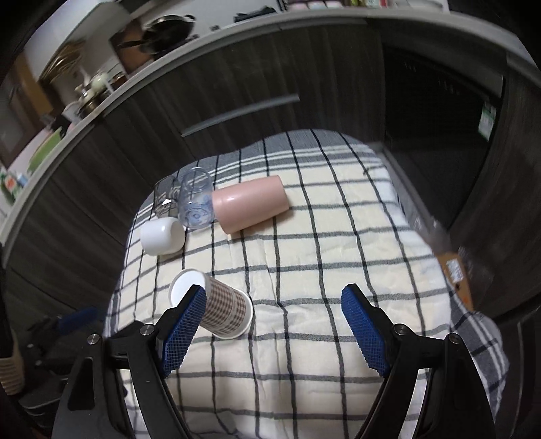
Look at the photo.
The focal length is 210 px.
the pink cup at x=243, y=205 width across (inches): 2.6
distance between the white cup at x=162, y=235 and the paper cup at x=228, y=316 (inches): 7.3
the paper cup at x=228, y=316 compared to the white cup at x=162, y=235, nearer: paper cup
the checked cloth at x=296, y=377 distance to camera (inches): 7.7
